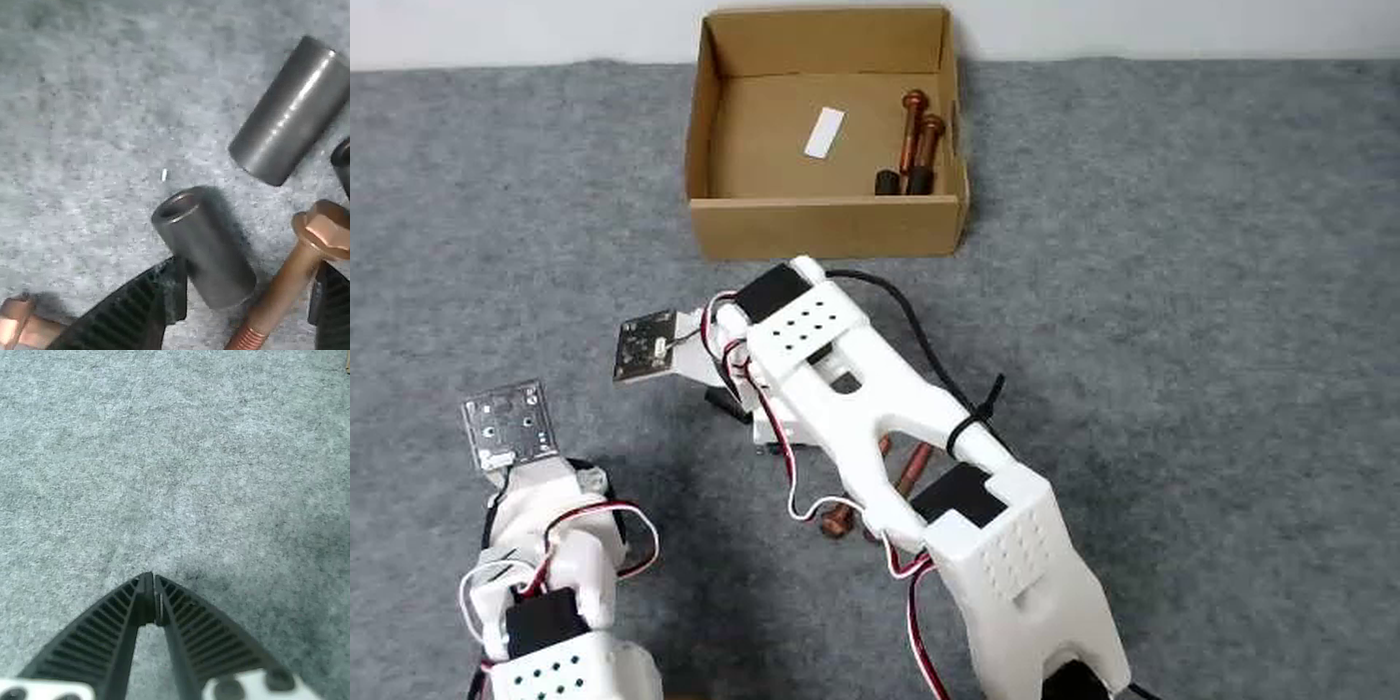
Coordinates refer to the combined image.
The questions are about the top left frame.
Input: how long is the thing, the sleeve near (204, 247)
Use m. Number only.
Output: 0.038
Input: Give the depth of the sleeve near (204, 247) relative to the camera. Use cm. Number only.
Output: 11.6
